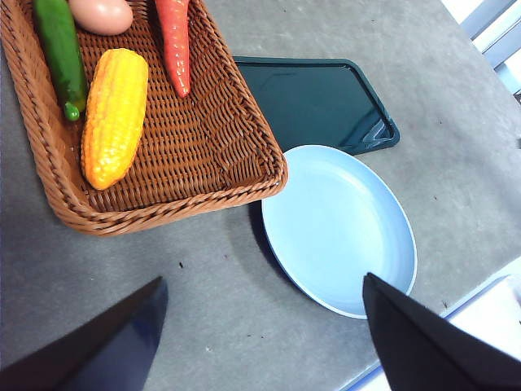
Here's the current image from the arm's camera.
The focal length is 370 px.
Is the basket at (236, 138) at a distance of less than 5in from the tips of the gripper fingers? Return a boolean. false
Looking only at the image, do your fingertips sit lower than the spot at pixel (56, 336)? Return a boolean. false
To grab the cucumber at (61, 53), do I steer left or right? left
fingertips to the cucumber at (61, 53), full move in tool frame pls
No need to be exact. left: 18cm, up: 7cm, forward: 24cm
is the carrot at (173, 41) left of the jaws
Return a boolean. true
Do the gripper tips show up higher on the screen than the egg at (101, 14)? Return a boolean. false
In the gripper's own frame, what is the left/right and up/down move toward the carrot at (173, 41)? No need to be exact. left: 10cm, up: 9cm
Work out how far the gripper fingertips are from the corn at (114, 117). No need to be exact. 23cm
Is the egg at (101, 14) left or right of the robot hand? left
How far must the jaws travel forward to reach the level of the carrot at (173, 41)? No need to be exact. 31cm
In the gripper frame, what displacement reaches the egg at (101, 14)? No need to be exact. left: 16cm, up: 11cm, forward: 29cm
